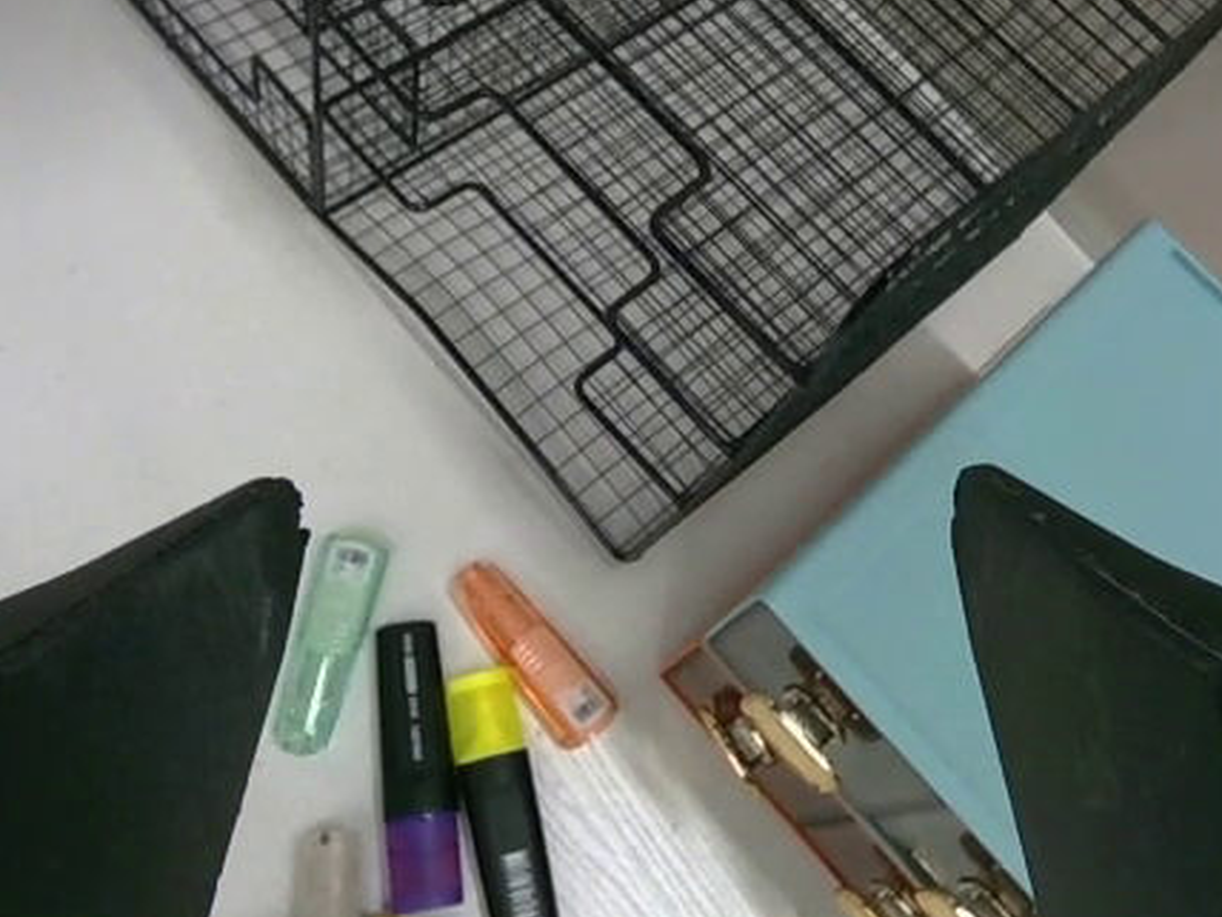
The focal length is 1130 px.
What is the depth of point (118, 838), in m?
0.10
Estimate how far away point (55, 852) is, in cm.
8.9
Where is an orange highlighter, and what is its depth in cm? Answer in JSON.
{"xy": [566, 692], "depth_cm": 44.5}
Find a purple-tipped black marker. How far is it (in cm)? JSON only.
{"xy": [415, 729], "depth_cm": 42.6}
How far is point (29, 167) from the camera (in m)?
0.50
